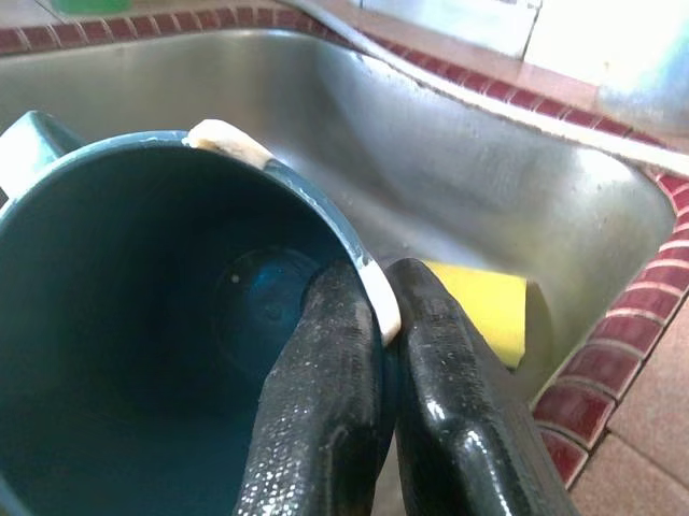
* **estimated depth of the yellow sponge at 479,306 (cm):** 31.3
* **depth of the spot at pixel 81,392 (cm):** 8.4
* **the spot at pixel 676,244/the spot at pixel 366,213 farther from lens:** spot at pixel 366,213
* **depth to the spot at pixel 365,77 (cm):** 36.9
* **distance from camera to the spot at pixel 629,232 (cm):** 23.3
* **distant one of the spot at pixel 479,271, the spot at pixel 108,456:** spot at pixel 479,271
* **the spot at pixel 108,456–the yellow sponge at 479,306 distance (cm):** 27.3
